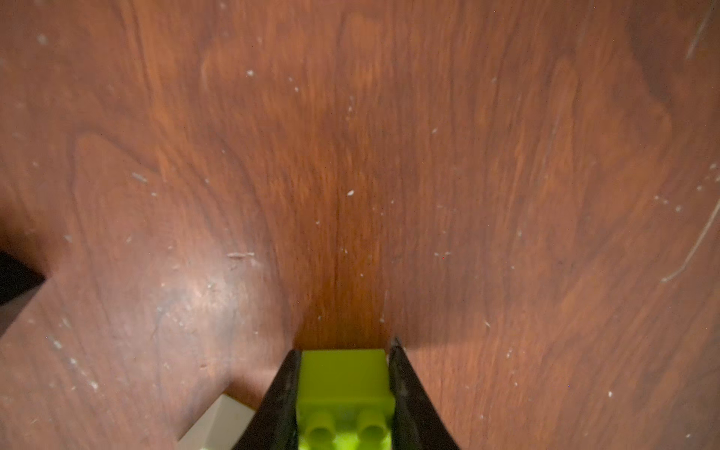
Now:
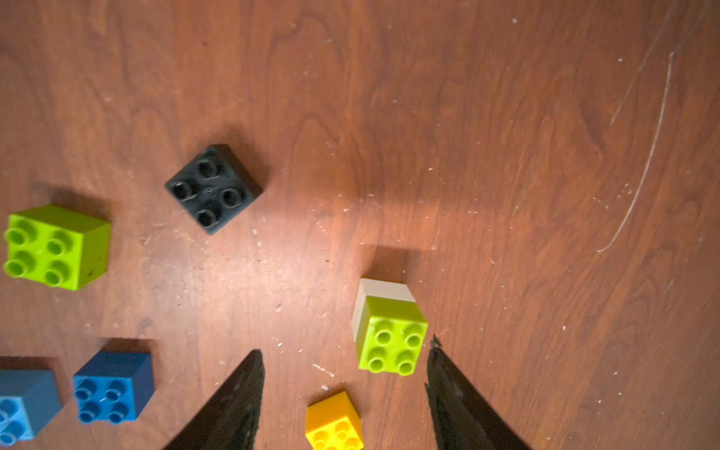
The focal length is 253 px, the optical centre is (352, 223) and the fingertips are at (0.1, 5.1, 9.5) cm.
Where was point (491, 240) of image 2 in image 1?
[480, 293]
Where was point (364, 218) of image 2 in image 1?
[248, 291]
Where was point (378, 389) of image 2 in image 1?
out of view
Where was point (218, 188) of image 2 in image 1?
out of view
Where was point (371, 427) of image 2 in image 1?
out of view
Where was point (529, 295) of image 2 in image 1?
[552, 360]
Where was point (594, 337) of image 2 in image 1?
[657, 398]
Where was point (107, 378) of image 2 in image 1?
out of view
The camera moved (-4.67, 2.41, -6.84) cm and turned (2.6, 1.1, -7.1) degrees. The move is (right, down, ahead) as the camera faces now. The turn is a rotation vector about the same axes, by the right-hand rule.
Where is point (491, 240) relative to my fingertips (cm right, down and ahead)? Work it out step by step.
In image 1: (480, 293)
Lens distortion: small
Without the rotation = (480, 293) rotated by (-2.6, -1.1, 7.1) degrees = (465, 320)
Parallax in y = 320 - 240 = 80 px
Pixels from centre = 320 - 223 = 97 px
Depth = (focal length * move down - pixels from centre * move ahead) / parallax = (253 * 2.41 - 97 * (-6.84)) / 80 = (609.73 - (-663.48)) / 80 = 1273.21 / 80 = 15.9 cm
Right of the camera = (x - centre x) * depth / focal length = (491 - 352) * 15.9 / 253 = 8.7 cm
Down from the camera = (y - centre y) * depth / focal length = (240 - 223) * 15.9 / 253 = 1.1 cm
Offset = (right, down, depth) - fingertips = (8.7, 1.1, 15.9) - (0.1, 5.1, 9.5) = (8.6, -4.0, 6.4) cm
Between the fingers? no
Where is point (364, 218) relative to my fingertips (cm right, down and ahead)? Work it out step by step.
In image 1: (248, 291)
Lens distortion: small
Without the rotation = (248, 291) rotated by (-2.6, -1.1, 7.1) degrees = (232, 290)
Parallax in x = 232 - 364 = -132 px
Pixels from centre = 232 - 352 = -120 px
Depth = (focal length * move right - pixels from centre * move ahead) / parallax = (253 * (-4.67) - (-120) * (-6.84)) / (-132) = (-1181.51 - 820.8) / (-132) = -2002.31 / (-132) = 15.2 cm
Right of the camera = (x - centre x) * depth / focal length = (364 - 352) * 15.2 / 253 = 0.7 cm
Down from the camera = (y - centre y) * depth / focal length = (218 - 223) * 15.2 / 253 = -0.3 cm
Offset = (right, down, depth) - fingertips = (0.7, -0.3, 15.2) - (0.1, 5.1, 9.5) = (0.6, -5.4, 5.7) cm
Between the fingers? no
